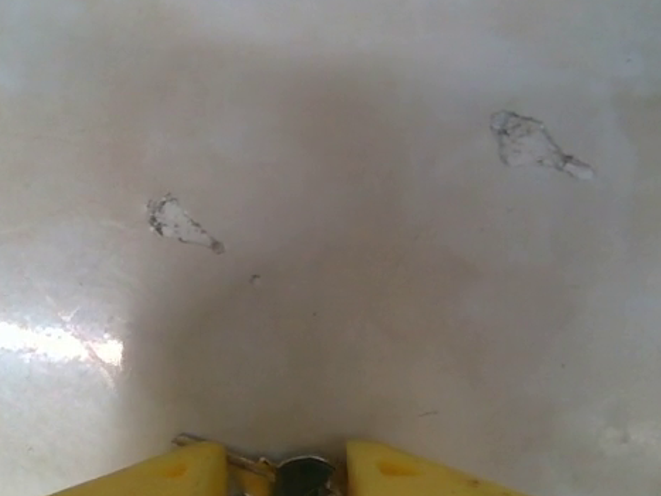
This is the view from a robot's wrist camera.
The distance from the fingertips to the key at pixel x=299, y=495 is 5 millimetres.
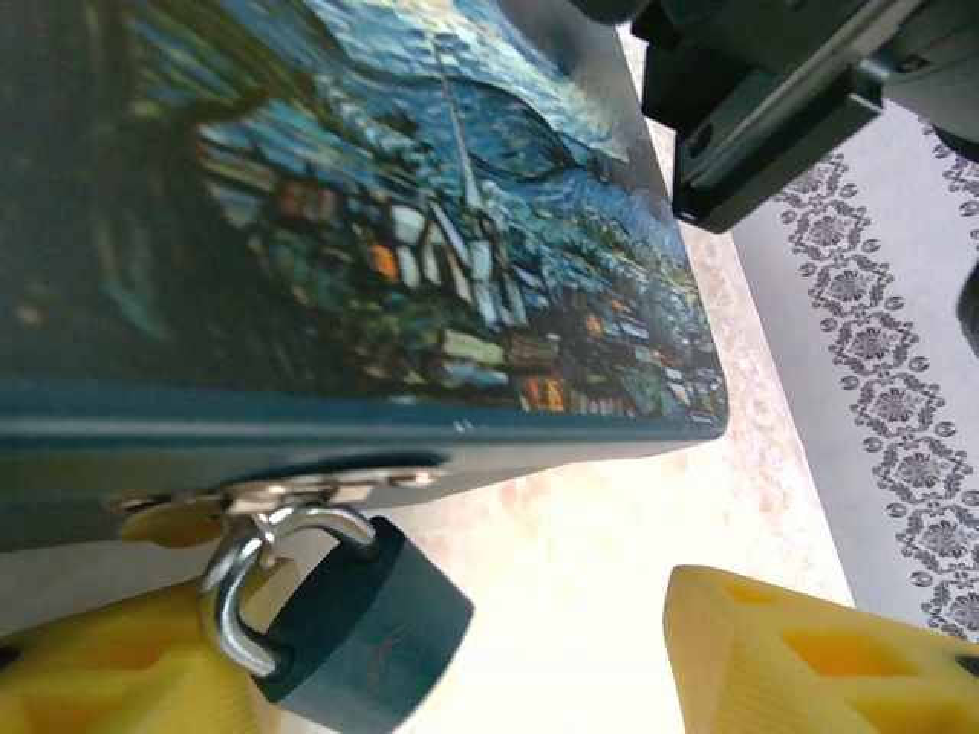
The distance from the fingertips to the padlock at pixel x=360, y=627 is 26 millimetres.
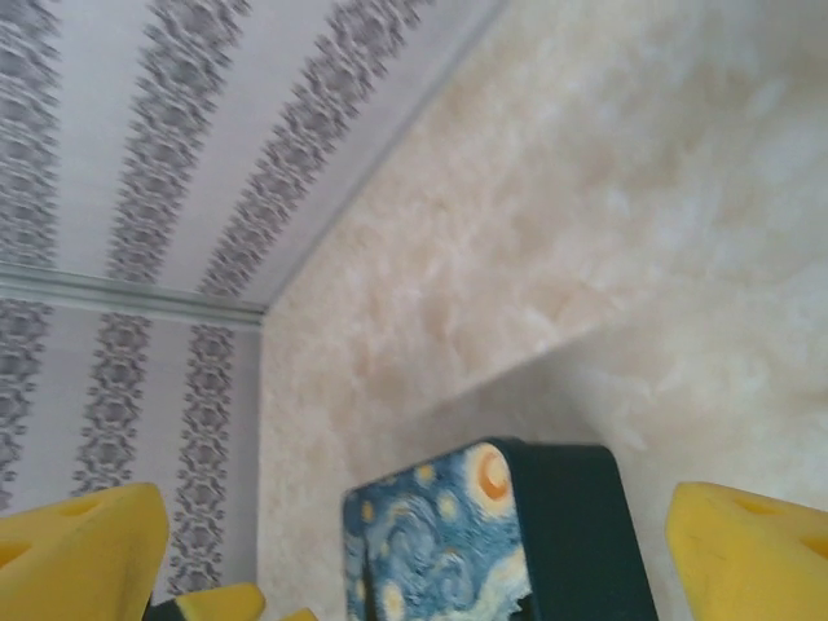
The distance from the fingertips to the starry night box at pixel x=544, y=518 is 143 millimetres.
